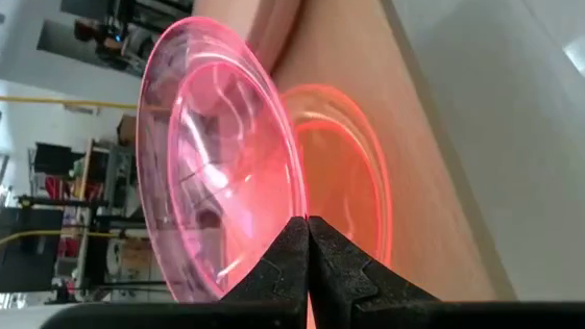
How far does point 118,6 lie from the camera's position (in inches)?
121.61

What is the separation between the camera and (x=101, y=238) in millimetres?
2480

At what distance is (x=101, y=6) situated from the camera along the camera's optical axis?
3.159 metres

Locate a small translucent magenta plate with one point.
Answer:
[211,171]

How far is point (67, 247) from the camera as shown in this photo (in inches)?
90.71

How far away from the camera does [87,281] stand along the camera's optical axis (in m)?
2.340

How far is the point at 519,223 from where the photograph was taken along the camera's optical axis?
23.0cm

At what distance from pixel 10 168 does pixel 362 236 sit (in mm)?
5536

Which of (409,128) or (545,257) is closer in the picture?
(409,128)

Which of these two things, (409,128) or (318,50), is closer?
(409,128)

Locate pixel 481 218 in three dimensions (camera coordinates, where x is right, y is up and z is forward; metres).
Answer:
(0.064, -0.018, 0.115)

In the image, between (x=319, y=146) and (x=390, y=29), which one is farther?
(x=319, y=146)

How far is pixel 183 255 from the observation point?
190 mm

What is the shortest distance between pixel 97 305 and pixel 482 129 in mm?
285

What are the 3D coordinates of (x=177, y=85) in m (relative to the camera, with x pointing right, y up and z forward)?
(-0.064, 0.043, 0.186)

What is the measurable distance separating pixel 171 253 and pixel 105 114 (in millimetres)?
5397

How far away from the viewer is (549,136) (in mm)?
224

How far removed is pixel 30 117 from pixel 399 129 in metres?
5.557
